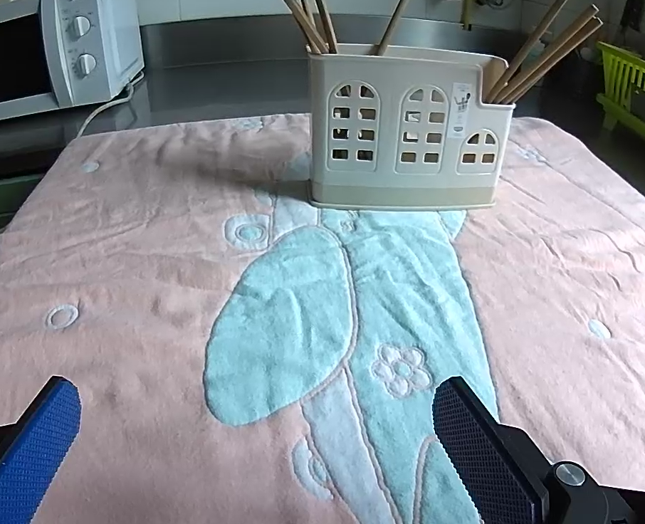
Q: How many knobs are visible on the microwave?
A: Two knobs are visible on the microwave.
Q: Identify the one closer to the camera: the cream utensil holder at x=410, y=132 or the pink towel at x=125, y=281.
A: pink towel
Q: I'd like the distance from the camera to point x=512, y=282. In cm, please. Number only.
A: 33.5
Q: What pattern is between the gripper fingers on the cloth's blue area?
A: There is a simple flower outlined in a pale colour.
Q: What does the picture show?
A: A pale plastic holder with wooden sticks in it stands on a pink and blue cloth, with gripper fingers in the foreground and part of a microwave behind.
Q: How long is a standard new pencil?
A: A standard new pencil is about 19 centimetres long.
